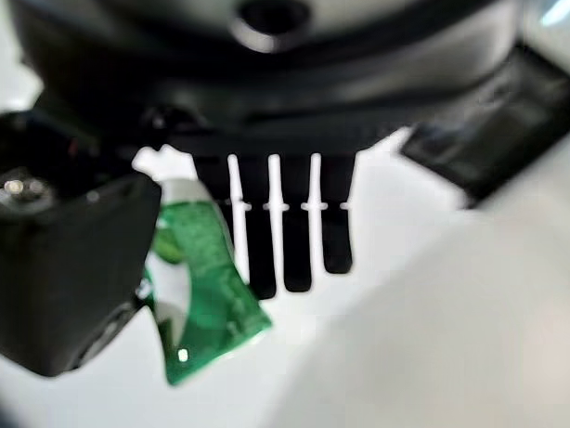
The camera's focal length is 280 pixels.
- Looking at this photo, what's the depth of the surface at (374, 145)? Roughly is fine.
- 84 mm.
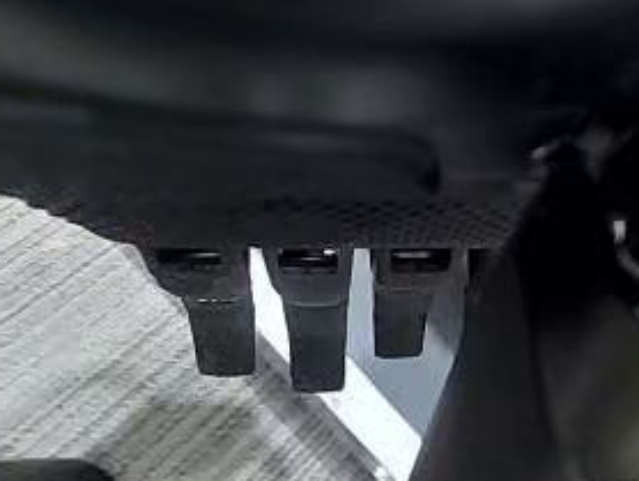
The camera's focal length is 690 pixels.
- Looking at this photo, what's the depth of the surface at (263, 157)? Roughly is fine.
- 68 mm.
